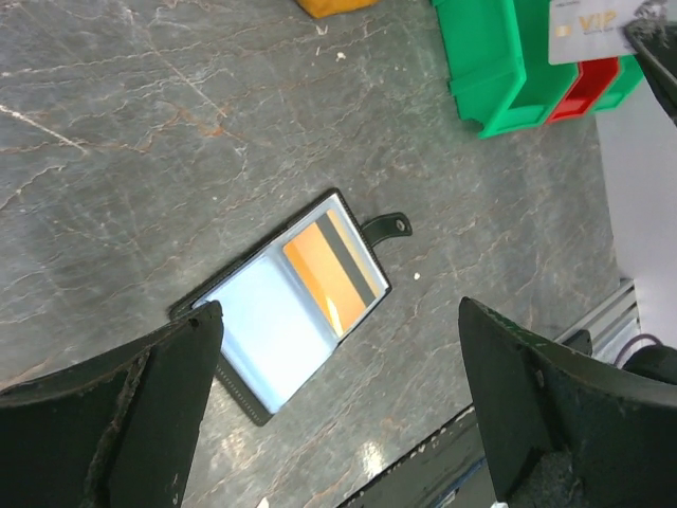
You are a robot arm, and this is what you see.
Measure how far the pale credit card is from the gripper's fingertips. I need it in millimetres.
About 370 mm.
